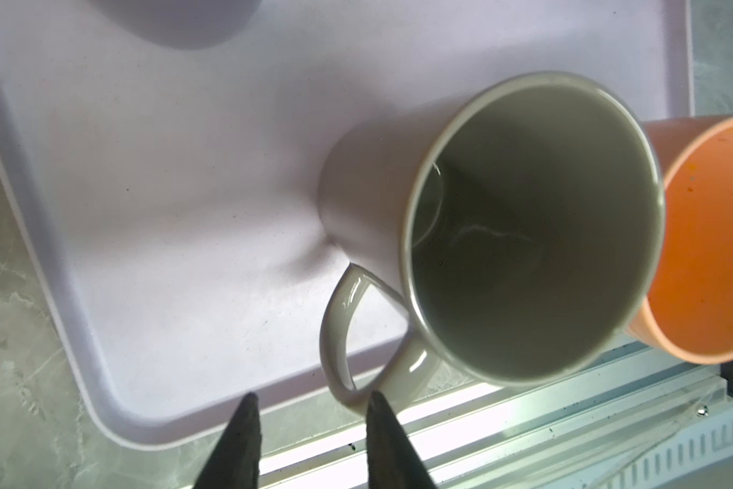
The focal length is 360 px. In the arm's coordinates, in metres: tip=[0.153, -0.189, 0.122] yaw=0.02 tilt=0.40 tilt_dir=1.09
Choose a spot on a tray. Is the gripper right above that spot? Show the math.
Tray: pixel (159, 151)
Going straight down, the gripper lands at: (270, 281)
Offset right in the image ≈ -0.055 m
Offset up in the image ≈ 0.067 m
Image right, in the arm's axes = (cos(yaw), sin(yaw)) = (cos(0.02), sin(0.02)) = (1.000, 0.020)
Image up, in the arm's axes = (-sin(yaw), cos(yaw)) = (-0.020, 1.000)
Move = offset right × image right + offset up × image up = -0.055 × (1.000, 0.020) + 0.067 × (-0.020, 1.000) = (-0.056, 0.066) m
New position = tip + move = (0.153, -0.189) + (-0.056, 0.066) = (0.097, -0.123) m
Distance to move = √((-0.056)² + 0.066²) = 0.087 m
Lined up (within 0.02 m)? 0.087 ≥ 0.02, so no
